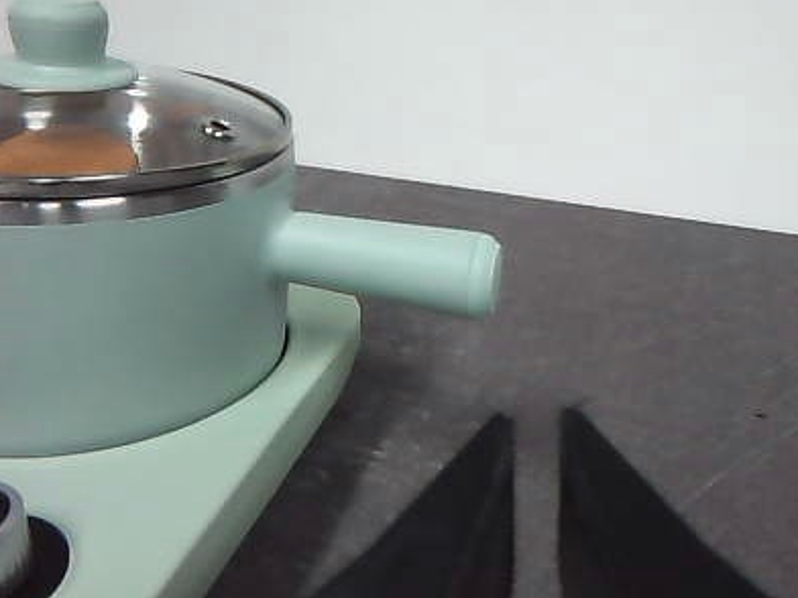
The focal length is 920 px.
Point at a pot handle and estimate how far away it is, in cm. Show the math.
Pixel: (385, 263)
Edges: (269, 245), (499, 277)
Size in pixels = √((499 − 269)² + (277 − 245)²) = 232 px
True size ≈ 8.3 cm
Distance = focal length × true size ÷ size in pixels = 920 × 8.3 ÷ 232 = 32.9 cm
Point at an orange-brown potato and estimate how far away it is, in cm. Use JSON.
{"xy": [60, 155], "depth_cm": 27.7}
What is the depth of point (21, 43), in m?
0.31
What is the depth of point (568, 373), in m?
0.49
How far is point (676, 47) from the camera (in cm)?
70.8
